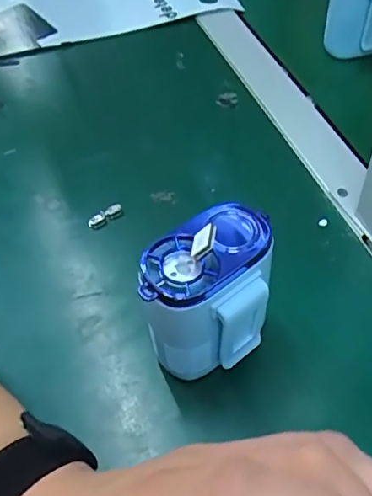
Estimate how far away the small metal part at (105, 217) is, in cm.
35.6
